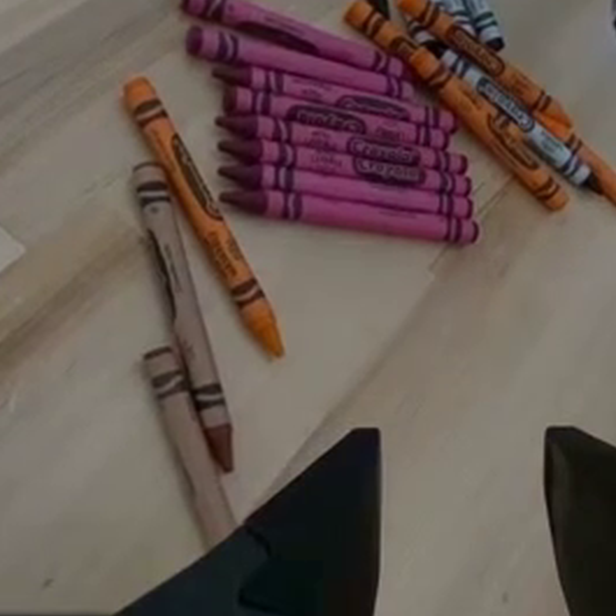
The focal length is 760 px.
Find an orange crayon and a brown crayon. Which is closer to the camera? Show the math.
Orange crayon: at (493, 129), depth ≈ 28.7 cm
Brown crayon: at (161, 363), depth ≈ 20.8 cm
Depths: 20.8 < 28.7
Closer to the camera: brown crayon
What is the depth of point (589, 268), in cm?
30.7
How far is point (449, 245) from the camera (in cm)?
27.4
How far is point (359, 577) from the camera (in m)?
0.083
